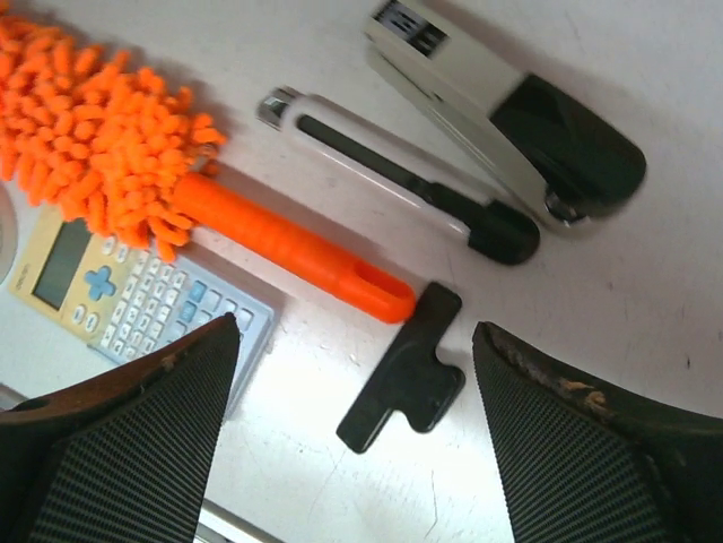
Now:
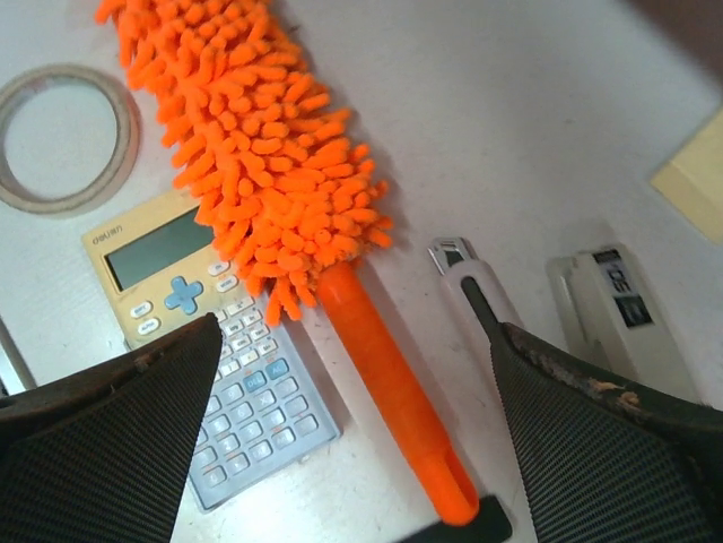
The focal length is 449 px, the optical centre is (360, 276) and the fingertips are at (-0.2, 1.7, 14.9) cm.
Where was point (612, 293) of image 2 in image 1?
[405, 38]
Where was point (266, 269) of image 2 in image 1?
[130, 219]
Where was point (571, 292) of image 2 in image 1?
[394, 66]
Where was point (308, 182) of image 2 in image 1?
[115, 129]
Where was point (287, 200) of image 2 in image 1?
[109, 155]
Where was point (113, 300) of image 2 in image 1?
[57, 320]
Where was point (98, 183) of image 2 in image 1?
out of view
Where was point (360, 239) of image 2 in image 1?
[188, 146]
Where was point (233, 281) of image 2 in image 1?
[125, 247]
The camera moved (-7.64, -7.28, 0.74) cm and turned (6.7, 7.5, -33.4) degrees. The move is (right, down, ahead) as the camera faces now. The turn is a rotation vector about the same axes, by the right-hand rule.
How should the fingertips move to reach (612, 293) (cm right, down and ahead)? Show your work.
In image 1: (405, 38)
Lens distortion: small
Corrected for the turn = (405, 38) rotated by (-6.7, -7.5, 33.4) degrees = (449, 146)
Shift in x = 449 - 612 = -163 px
Pixels from centre = 449 - 360 = 89 px
Depth = (focal length * move right - pixels from centre * move ahead) / shift = (449 * (-7.64) - 89 * 0.74) / (-163) = (-3430.36 - 65.86) / (-163) = -3496.22 / (-163) = 21.4 cm
Right of the camera = (x - centre x) * depth / focal length = (612 - 360) * 21.4 / 449 = 12.0 cm
Down from the camera = (y - centre y) * depth / focal length = (293 - 276) * 21.4 / 449 = 0.8 cm
Offset = (right, down, depth) - fingertips = (12.0, 0.8, 21.4) - (-0.2, 1.7, 14.9) = (12.2, -0.9, 6.5) cm
Is that point where the fingertips would close? no
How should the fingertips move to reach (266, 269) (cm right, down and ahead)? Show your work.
In image 1: (130, 219)
Lens distortion: small
Corrected for the turn = (130, 219) rotated by (-6.7, -7.5, 33.4) degrees = (120, 128)
Shift in x = 120 - 266 = -146 px
Pixels from centre = 120 - 360 = -240 px
Depth = (focal length * move right - pixels from centre * move ahead) / shift = (449 * (-7.64) - (-240) * 0.74) / (-146) = (-3430.36 - (-177.6)) / (-146) = -3252.76 / (-146) = 22.3 cm
Right of the camera = (x - centre x) * depth / focal length = (266 - 360) * 22.3 / 449 = -4.7 cm
Down from the camera = (y - centre y) * depth / focal length = (269 - 276) * 22.3 / 449 = -0.3 cm
Offset = (right, down, depth) - fingertips = (-4.7, -0.3, 22.3) - (-0.2, 1.7, 14.9) = (-4.5, -2.0, 7.4) cm
Is that point where the fingertips would close? no
